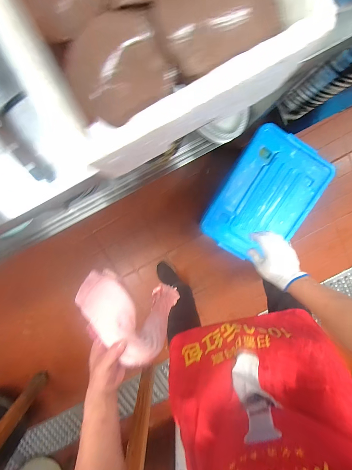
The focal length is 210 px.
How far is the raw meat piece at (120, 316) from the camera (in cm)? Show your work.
Edge pixels: (75, 302), (167, 333)
Actual size ≈ 26.7 cm
Size in the image = √((167 − 75)² + (333 − 302)²) = 97 px
Depth = focal length × actual size / size in the image = 210 × 26.7 / 97 = 57.8 cm
